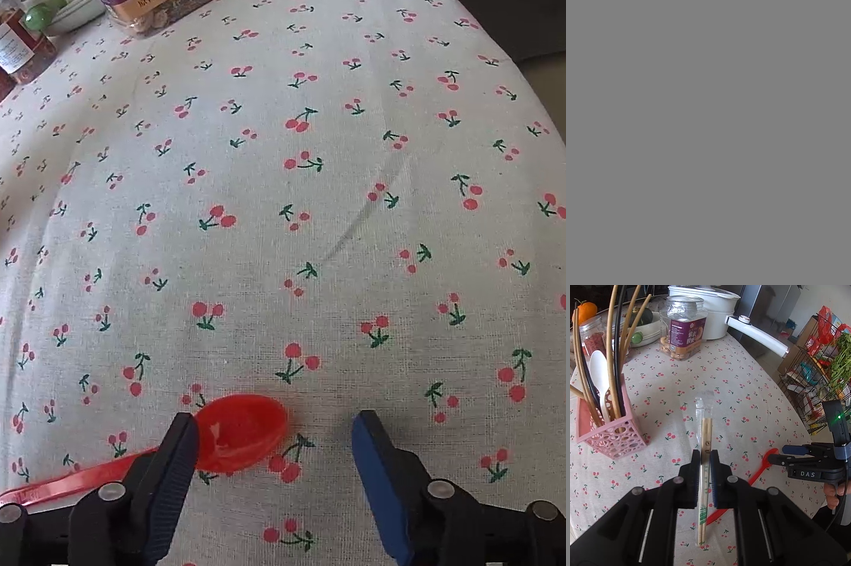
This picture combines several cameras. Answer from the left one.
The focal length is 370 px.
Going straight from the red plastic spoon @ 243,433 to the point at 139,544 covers 63 mm.
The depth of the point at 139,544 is 56 mm.
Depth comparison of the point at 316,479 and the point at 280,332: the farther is the point at 280,332.
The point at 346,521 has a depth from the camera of 105 mm.
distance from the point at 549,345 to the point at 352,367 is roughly 77 mm
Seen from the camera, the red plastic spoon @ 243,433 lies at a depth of 118 mm.
